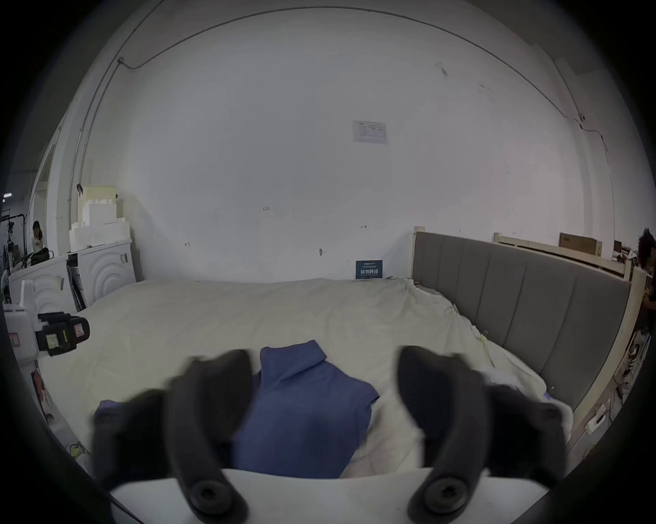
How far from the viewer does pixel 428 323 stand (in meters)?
0.596

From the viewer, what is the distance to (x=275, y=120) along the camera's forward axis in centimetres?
101.9

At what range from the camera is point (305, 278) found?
1.241 metres

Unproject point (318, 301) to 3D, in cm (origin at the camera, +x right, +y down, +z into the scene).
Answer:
(-4.4, 17.4, 86.5)

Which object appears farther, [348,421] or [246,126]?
[246,126]

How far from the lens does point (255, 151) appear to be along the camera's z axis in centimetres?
106.3

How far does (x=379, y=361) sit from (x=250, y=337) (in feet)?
1.316

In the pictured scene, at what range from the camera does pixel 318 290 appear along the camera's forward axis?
1.014 m

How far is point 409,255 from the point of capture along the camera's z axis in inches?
48.38

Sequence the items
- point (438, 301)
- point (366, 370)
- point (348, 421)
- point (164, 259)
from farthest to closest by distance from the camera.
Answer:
point (164, 259) > point (438, 301) > point (366, 370) > point (348, 421)

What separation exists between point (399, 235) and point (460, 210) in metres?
0.539

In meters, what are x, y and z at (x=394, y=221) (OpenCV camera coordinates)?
(0.423, -0.262, 1.186)

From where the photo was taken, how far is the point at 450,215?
3.877 feet

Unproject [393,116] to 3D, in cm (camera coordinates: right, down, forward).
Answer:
(44.1, -99.9, 103.1)

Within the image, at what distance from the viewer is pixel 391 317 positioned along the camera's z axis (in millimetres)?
676

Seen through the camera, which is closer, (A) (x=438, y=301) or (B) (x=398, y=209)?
(A) (x=438, y=301)

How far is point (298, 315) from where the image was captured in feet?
2.387

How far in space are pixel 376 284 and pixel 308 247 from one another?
1.540 ft

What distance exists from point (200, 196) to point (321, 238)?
89.9 cm

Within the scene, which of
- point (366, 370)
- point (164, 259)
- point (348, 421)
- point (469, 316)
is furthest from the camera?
point (164, 259)

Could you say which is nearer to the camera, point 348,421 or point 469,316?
point 348,421

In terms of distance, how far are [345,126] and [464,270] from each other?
1.080 m

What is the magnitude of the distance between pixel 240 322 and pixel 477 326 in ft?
2.790
